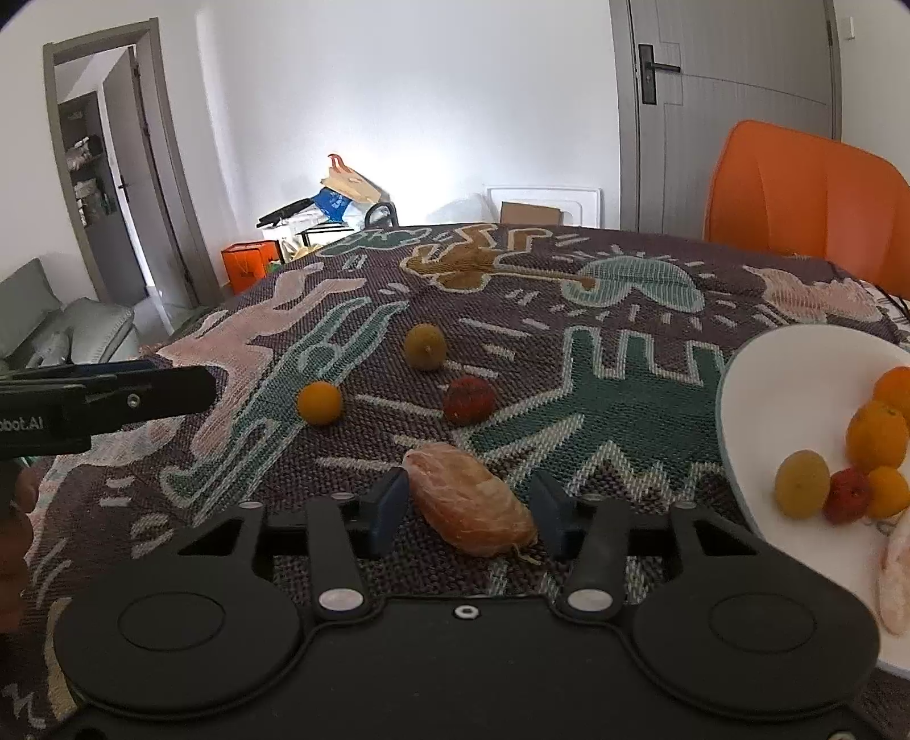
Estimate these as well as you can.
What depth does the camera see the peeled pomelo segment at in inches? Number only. 6.2
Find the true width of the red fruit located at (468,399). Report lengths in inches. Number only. 1.1
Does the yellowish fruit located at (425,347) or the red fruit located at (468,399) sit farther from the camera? yellowish fruit
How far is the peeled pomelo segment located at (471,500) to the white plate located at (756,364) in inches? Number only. 5.8
